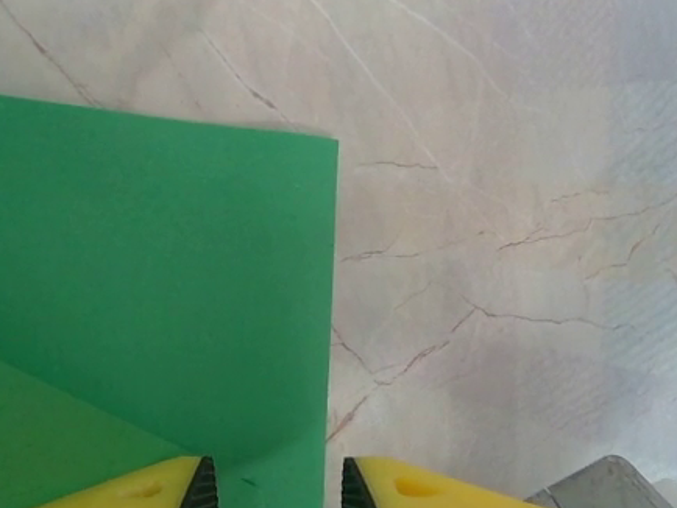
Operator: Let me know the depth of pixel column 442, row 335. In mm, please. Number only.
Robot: 137
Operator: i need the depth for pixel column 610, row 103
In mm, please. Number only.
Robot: 189
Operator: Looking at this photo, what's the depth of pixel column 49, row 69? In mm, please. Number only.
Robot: 71
